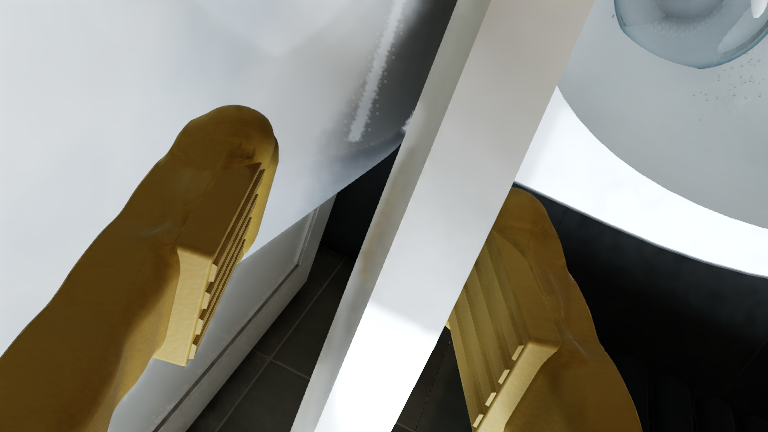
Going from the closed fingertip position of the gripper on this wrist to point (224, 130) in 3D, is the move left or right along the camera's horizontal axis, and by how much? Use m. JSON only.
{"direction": "left", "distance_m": 0.022}

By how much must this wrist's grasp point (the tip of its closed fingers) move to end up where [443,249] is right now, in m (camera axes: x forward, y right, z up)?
(-0.033, 0.013, -0.004)

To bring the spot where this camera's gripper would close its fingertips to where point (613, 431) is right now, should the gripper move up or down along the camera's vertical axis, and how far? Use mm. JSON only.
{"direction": "down", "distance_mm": 28}

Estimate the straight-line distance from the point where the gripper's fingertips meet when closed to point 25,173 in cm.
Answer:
13.0

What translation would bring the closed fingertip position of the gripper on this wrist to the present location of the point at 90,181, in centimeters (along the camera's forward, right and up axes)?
(10.9, -9.6, 1.2)

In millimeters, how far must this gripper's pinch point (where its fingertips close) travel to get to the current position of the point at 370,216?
996

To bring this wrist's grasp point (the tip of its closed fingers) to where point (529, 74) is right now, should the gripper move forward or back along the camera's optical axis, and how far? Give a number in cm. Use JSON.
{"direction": "back", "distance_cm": 4.3}

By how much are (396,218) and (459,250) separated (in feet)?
0.033

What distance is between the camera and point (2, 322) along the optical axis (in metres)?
0.239

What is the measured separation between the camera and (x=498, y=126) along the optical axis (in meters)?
0.095

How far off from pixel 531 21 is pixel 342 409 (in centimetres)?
7.0

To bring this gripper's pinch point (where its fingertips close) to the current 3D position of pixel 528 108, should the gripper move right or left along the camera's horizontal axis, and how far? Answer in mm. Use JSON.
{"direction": "right", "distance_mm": 23}

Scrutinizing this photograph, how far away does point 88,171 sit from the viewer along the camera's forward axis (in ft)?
0.790

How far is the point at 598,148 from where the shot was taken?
57.5 centimetres

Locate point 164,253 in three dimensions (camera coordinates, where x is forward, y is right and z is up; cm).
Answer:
(9.4, -2.9, -0.5)

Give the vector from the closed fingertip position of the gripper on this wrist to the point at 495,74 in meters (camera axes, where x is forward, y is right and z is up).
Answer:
(-0.043, 0.019, 0.019)

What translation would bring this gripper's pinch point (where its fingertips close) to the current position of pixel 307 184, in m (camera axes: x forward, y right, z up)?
(0.305, -0.043, 0.020)

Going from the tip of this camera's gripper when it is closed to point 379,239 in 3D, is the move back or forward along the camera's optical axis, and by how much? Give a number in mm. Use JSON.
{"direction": "back", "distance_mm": 29}

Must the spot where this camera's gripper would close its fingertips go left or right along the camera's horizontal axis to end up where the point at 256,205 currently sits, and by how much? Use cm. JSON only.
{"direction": "left", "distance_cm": 1.8}
